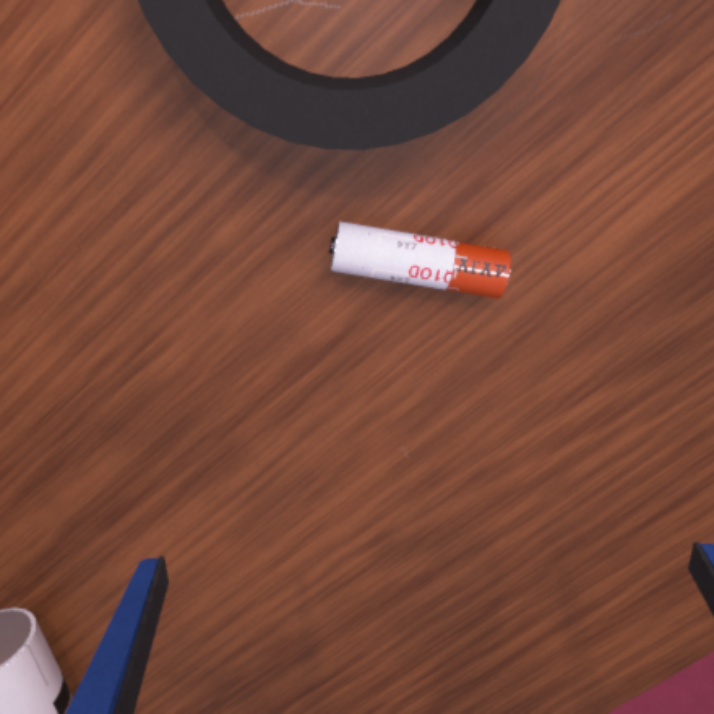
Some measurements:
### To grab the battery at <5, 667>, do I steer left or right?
Left.

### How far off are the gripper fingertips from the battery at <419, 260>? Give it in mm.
About 114 millimeters.

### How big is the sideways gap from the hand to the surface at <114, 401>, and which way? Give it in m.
0.088 meters to the left.

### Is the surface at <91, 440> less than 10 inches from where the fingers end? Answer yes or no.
Yes.

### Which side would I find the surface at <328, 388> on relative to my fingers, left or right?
Left.

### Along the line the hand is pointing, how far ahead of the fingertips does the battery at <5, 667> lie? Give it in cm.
About 9.5 centimeters.

